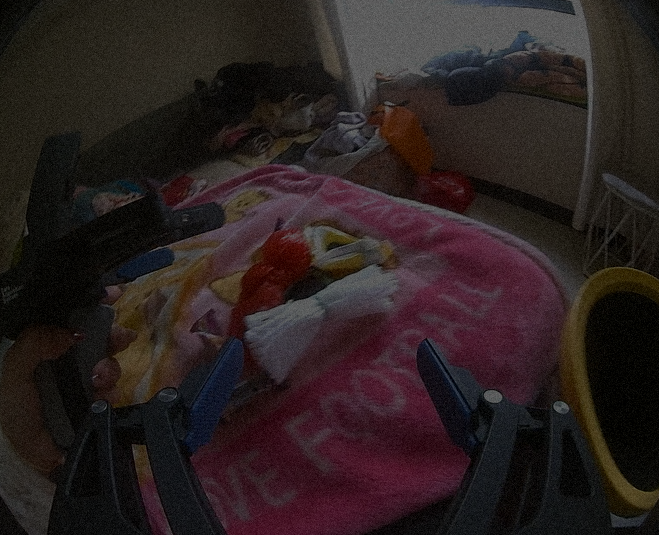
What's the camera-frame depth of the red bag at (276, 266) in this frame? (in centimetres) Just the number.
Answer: 24.8
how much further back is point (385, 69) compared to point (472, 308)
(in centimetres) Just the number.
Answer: 125.3
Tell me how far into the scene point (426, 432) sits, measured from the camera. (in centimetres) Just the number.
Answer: 15.1
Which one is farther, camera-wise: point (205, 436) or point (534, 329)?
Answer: point (534, 329)
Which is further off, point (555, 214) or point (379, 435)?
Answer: point (555, 214)
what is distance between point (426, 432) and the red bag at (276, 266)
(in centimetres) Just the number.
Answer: 19.2
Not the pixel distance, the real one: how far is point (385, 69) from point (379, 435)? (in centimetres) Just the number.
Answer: 205.0
